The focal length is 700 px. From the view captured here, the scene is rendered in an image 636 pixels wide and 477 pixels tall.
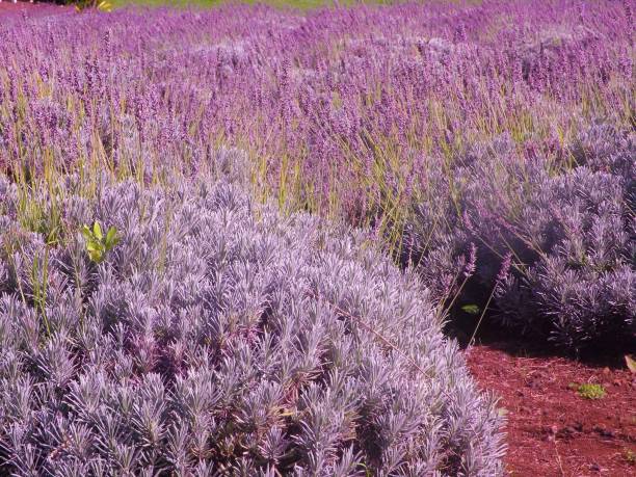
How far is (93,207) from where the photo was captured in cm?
325

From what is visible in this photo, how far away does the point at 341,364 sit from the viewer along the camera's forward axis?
2375 mm

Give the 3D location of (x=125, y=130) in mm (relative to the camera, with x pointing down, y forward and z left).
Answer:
(-802, 5188, 1431)

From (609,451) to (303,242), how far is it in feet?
5.30

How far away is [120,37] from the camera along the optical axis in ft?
32.6

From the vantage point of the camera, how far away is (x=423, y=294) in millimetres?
3426

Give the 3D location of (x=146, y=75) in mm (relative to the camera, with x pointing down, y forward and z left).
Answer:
(-1572, 6734, 1658)

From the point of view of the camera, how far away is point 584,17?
9.16 metres

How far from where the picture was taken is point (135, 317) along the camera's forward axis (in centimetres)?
238

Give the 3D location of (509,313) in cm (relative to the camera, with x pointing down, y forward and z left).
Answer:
(43, 403, -111)

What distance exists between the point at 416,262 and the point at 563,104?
8.46ft

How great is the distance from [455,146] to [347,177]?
1134 millimetres

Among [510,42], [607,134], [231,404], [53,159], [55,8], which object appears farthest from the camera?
[55,8]

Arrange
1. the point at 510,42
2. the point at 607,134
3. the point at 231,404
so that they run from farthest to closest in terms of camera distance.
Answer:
the point at 510,42
the point at 607,134
the point at 231,404

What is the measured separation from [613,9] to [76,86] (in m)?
8.29

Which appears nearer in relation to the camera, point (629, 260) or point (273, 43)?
point (629, 260)

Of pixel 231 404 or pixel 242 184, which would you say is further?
pixel 242 184

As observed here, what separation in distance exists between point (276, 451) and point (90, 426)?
57 cm

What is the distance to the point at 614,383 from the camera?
11.2 ft

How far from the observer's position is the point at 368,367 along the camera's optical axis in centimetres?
231

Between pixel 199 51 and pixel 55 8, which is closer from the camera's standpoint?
pixel 199 51

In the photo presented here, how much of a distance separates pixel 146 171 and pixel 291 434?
265 centimetres

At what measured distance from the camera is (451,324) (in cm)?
415
